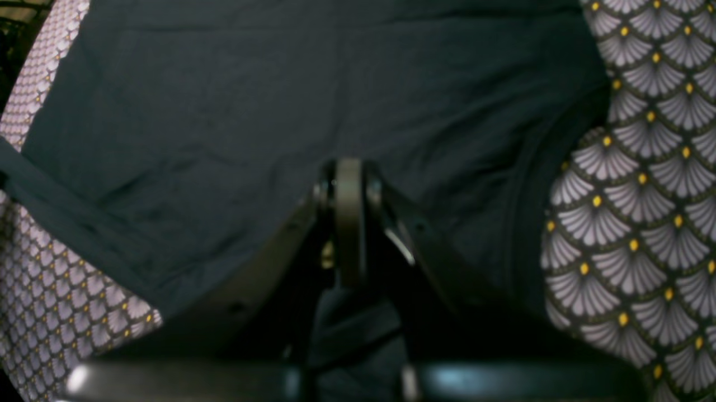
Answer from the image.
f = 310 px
The T-shirt @ <224, 111> lies at roughly 30.4 centimeters from the camera.
The difference in camera distance, pixel <194, 276> minus pixel <603, 166>, is 8.7 centimeters.
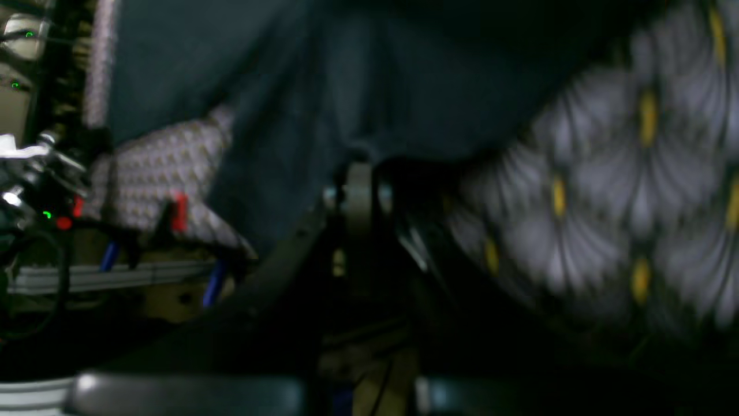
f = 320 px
Pixel <643, 297> lies at roughly 8.4 centimeters from the camera.
The difference in camera distance, pixel <55, 59> minus pixel <597, 91>, is 58.0 centimeters.
